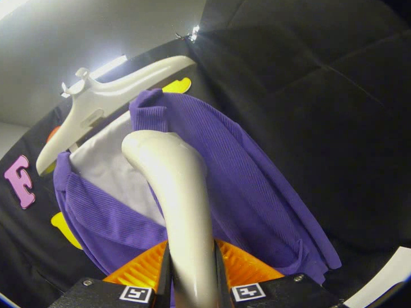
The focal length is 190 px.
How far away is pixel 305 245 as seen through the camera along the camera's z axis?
22.4cm

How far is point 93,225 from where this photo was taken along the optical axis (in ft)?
0.643

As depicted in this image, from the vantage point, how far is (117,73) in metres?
0.874

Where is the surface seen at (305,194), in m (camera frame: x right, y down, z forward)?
(0.459, 0.208, 0.744)

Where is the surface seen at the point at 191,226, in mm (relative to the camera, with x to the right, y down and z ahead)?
(-9, 54, 112)

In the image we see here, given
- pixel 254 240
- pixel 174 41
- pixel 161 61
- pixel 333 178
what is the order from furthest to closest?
pixel 174 41
pixel 333 178
pixel 161 61
pixel 254 240

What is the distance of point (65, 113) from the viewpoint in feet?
2.620

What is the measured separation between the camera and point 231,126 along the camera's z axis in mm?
245

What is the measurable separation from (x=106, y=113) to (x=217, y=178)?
0.208m

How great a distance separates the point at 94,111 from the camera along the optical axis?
259 millimetres

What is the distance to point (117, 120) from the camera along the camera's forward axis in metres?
0.253

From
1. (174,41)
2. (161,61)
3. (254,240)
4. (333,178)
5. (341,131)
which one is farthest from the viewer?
(174,41)

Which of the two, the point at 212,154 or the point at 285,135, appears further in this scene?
the point at 285,135

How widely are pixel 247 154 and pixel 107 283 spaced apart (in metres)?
0.214

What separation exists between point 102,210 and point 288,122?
0.709 m

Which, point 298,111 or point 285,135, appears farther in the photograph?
point 285,135

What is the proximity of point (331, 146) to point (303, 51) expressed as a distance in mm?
382

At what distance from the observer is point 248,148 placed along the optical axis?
0.792ft

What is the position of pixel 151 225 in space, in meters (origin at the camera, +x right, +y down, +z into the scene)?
(-0.068, 0.105, 0.217)

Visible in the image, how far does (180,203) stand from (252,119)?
0.812m

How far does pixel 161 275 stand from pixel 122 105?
10.65 inches

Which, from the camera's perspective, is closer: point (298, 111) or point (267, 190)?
point (267, 190)

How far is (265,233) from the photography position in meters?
0.223
